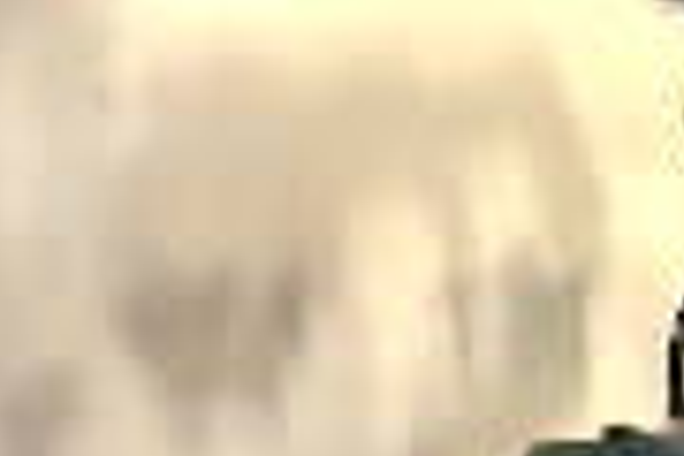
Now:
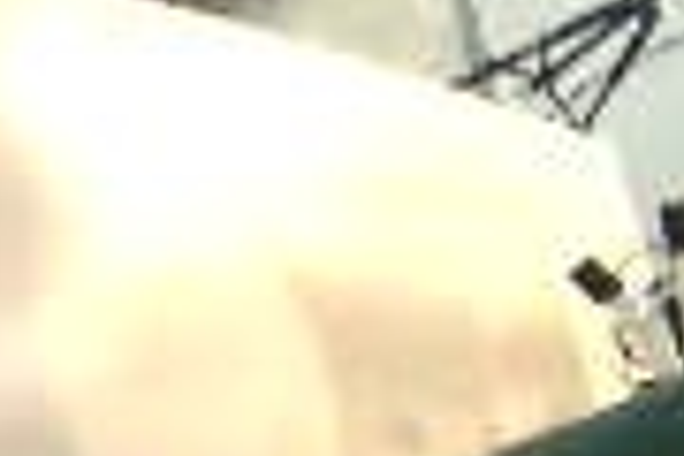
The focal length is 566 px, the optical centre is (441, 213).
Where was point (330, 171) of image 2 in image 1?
out of view
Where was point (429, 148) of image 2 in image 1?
out of view
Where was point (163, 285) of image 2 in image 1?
[169, 1]
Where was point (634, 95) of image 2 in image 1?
out of view
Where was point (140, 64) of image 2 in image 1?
out of view
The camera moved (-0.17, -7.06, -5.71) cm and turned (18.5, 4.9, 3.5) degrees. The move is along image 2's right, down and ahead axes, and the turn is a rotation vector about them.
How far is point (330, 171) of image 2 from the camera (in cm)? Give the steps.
Match in image 1: out of view, so can't triangulate
Depth ≈ 55.5 cm
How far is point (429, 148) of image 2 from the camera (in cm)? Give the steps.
Match in image 1: out of view, so can't triangulate
Depth ≈ 66.2 cm
